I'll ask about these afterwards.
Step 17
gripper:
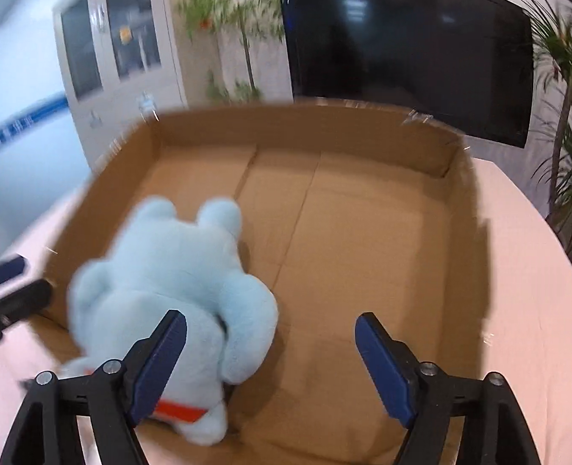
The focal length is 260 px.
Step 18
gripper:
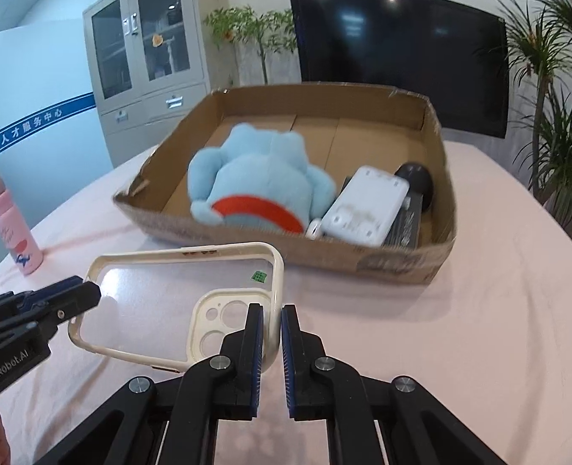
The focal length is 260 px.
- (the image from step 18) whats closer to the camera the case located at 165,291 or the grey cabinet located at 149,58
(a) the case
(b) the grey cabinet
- a
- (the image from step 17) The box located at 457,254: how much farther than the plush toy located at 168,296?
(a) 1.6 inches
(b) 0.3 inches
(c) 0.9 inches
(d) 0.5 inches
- a
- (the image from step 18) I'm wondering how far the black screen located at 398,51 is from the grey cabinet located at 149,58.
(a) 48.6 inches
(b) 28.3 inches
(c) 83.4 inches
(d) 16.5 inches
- a
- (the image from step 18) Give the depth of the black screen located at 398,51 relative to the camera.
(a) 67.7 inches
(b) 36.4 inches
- b
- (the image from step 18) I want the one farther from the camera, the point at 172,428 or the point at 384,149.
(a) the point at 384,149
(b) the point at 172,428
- a
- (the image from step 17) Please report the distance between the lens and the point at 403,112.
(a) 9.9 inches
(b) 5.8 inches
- a
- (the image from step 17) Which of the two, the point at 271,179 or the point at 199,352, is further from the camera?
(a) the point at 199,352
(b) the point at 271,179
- b
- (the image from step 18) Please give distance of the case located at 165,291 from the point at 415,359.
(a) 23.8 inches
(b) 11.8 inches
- b
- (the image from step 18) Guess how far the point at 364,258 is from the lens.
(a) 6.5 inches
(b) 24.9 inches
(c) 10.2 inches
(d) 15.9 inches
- c
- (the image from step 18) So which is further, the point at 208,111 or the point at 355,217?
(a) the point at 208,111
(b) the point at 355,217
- a
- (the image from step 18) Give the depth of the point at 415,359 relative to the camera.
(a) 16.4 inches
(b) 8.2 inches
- b
